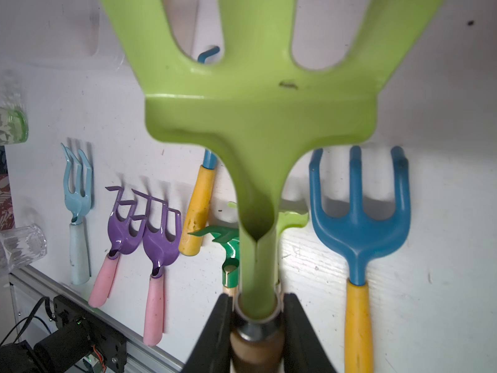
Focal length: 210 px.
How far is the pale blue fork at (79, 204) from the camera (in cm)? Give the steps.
Physical span ≈ 19.9 cm
Edges: (76, 157), (85, 282)
Span in the image = √((85 - 76)² + (282 - 157)²) = 125 px
Depth = focal length × physical span / span in the image = 210 × 19.9 / 125 = 33.4 cm
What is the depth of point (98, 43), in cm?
28.2
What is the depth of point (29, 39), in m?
0.339
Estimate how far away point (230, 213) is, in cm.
24.1
